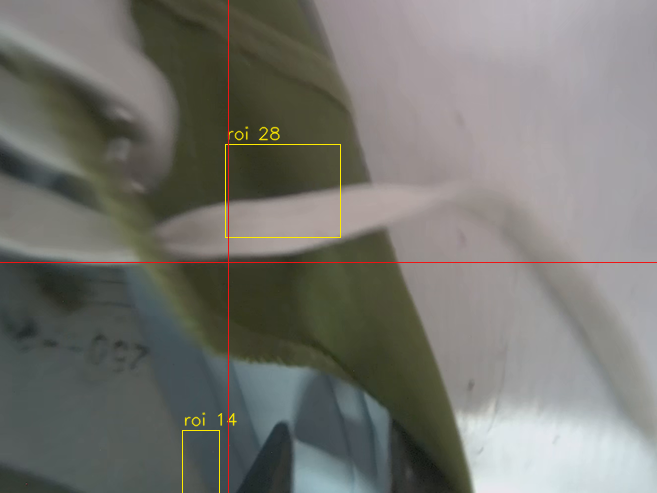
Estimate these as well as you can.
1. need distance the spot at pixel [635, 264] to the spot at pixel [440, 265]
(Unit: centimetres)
Looks like 4.9 cm.
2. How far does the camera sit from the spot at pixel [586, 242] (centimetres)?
Roughly 9.7 cm from the viewpoint.
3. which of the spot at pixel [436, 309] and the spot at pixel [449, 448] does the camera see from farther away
The spot at pixel [436, 309] is farther.
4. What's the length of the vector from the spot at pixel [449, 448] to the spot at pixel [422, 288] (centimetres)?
That's roughly 4.3 cm.
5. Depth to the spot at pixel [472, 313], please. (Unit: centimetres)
10.8 cm or so.
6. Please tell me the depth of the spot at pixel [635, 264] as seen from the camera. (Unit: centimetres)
The spot at pixel [635, 264] sits about 9.5 cm away.
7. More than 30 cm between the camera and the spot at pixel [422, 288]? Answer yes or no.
no
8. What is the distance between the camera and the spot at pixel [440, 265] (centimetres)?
That's 10.8 cm.
